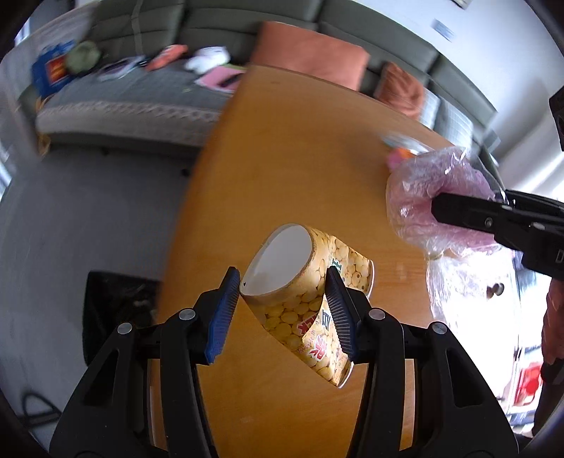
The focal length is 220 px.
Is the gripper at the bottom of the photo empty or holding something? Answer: It is holding something between its two black fingers.
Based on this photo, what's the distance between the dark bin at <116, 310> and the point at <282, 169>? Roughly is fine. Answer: 0.82 m
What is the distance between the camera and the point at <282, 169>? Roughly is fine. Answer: 0.26 m
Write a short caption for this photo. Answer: A black robot gripper holds a patterned container over a wooden table, with a sofa in the background.
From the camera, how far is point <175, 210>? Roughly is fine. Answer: 0.90 m
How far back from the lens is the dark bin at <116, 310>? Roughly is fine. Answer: 0.60 m
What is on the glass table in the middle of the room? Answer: The table looks wooden, not glass.
